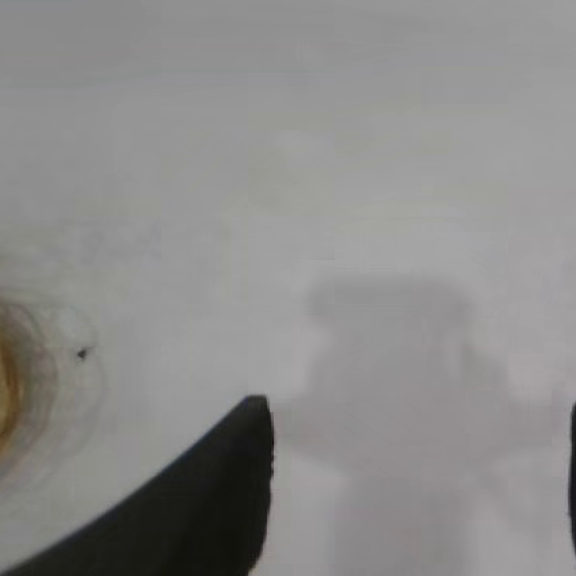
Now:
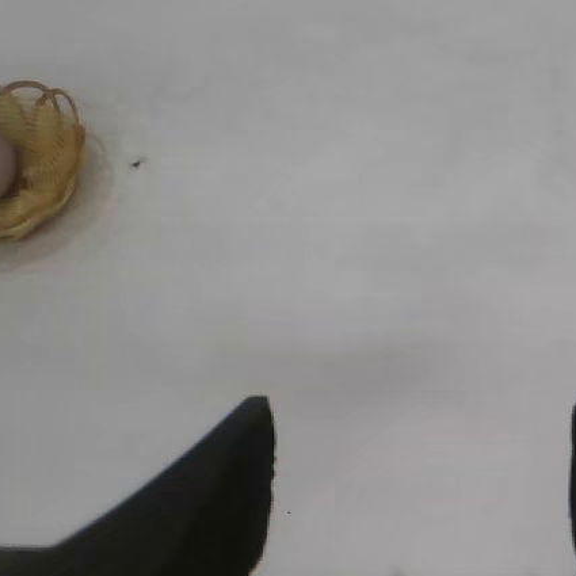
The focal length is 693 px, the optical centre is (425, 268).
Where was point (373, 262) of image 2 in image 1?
[363, 523]
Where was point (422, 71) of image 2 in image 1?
[416, 251]
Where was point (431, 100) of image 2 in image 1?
[426, 299]
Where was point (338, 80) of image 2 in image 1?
[317, 263]
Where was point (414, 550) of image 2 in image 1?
out of view
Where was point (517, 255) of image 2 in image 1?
[512, 516]
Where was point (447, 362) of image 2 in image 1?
out of view
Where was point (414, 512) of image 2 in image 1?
out of view
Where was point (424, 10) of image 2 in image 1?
[420, 149]
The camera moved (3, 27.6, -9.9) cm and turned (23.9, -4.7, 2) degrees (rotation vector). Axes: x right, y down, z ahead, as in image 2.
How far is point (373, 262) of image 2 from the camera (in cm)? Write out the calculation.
Match in image 1: (363, 523)
Lens distortion: small
Without the rotation = (363, 523) rotated by (-23.9, 4.7, -2) degrees = (428, 939)
Disparity in y = 939 - 262 = 677 px
Pixels from centre = 939 - 268 = 671 px
Depth = (focal length × move down - pixels from centre × move ahead) / disparity = (693 × 27.6 - 671 × (-9.9)) / 677 = (19126.8 - (-6642.9)) / 677 = 25769.7 / 677 = 38.1 cm
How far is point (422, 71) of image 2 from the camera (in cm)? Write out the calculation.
Match in image 1: (416, 251)
Lens distortion: small
Without the rotation = (416, 251) rotated by (-23.9, 4.7, -2) degrees = (480, 555)
Disparity in y = 555 - 71 = 484 px
Pixels from centre = 555 - 268 = 287 px
Depth = (focal length × move down - pixels from centre × move ahead) / disparity = (693 × 27.6 - 287 × (-9.9)) / 484 = (19126.8 - (-2841.3)) / 484 = 21968.1 / 484 = 45.4 cm
